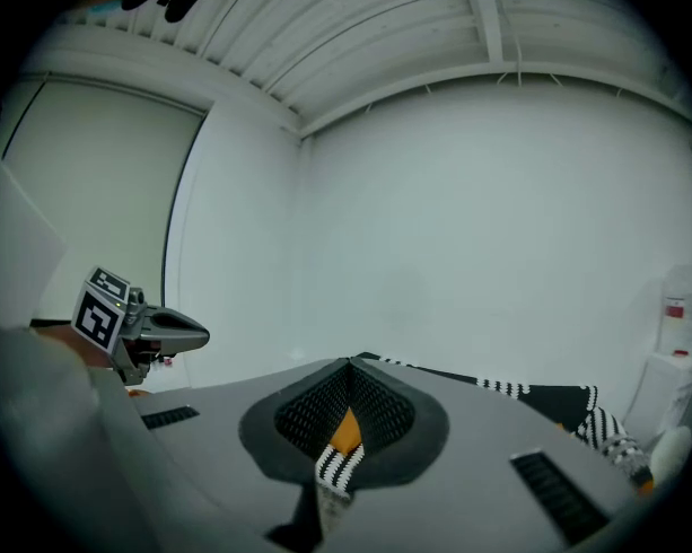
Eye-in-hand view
Depth reading at the spot at pixel (x=303, y=295)?
[a] 59.1 in
[b] 29.8 in
a
which one is more distant the spot at pixel (x=448, y=332) or the spot at pixel (x=271, y=308)
[a] the spot at pixel (x=448, y=332)
[b] the spot at pixel (x=271, y=308)
b
Figure out whether the spot at pixel (x=452, y=327) or the spot at pixel (x=395, y=131) is nearer the camera.
[a] the spot at pixel (x=452, y=327)
[b] the spot at pixel (x=395, y=131)
a
Which sits closer to the camera, the spot at pixel (x=394, y=195) or the spot at pixel (x=435, y=229), in this frame?
[a] the spot at pixel (x=394, y=195)
[b] the spot at pixel (x=435, y=229)
b
If I drew a straight line from the spot at pixel (x=303, y=295) to the spot at pixel (x=435, y=229), how long would it be?
[a] 129.3 in
[b] 46.0 in
[c] 77.1 in
[d] 216.8 in
b
